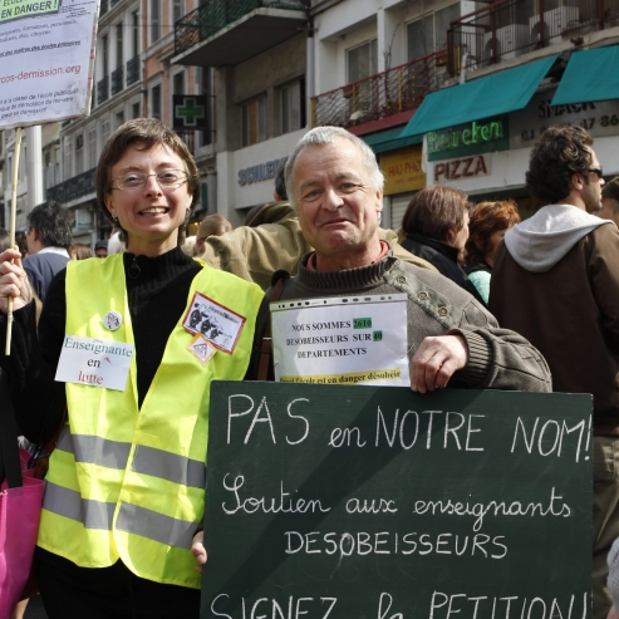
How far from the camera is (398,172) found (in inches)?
719

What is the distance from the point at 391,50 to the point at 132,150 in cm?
1637

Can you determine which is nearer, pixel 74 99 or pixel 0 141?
pixel 74 99

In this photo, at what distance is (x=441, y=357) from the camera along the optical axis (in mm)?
2159

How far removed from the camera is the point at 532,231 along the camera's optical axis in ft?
13.0

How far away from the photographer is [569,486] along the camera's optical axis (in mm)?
2240

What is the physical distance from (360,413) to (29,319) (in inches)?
38.0

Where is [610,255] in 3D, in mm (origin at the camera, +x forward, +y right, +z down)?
(3780, 1170, -210)

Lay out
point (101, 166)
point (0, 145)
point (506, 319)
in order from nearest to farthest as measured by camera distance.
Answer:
point (101, 166)
point (506, 319)
point (0, 145)

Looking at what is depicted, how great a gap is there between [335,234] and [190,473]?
2.30ft

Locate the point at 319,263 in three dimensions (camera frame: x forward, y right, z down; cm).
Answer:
(255, 3, -12)

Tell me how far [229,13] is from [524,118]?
10.1 metres

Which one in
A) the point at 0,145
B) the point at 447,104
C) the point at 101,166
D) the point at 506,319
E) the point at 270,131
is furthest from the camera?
the point at 0,145

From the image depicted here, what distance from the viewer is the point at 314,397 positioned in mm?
2204

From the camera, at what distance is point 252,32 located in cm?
2208

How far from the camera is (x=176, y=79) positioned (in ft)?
96.0

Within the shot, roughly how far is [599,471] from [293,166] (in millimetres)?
1998

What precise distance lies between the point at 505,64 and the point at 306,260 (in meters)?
13.1

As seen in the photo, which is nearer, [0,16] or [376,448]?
[376,448]

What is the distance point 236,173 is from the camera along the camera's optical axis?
961 inches

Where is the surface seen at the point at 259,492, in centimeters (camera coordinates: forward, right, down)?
(219, -11, 42)

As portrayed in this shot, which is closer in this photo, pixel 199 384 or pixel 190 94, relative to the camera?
pixel 199 384

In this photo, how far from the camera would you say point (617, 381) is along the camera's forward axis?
12.5 feet
